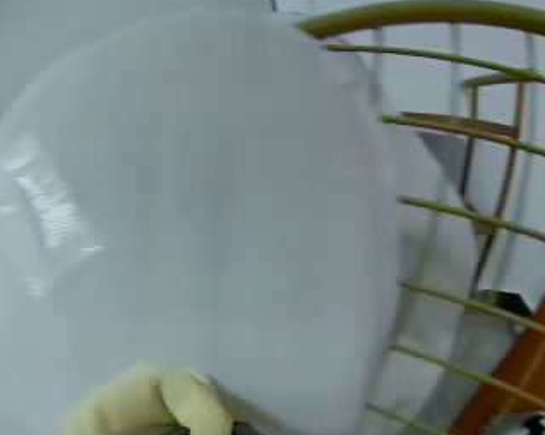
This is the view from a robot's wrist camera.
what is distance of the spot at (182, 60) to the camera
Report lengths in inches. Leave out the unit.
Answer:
5.7
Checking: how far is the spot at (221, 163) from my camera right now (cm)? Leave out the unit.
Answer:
13.9
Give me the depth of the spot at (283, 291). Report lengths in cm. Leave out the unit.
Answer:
13.5
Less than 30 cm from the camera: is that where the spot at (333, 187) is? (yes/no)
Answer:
Yes
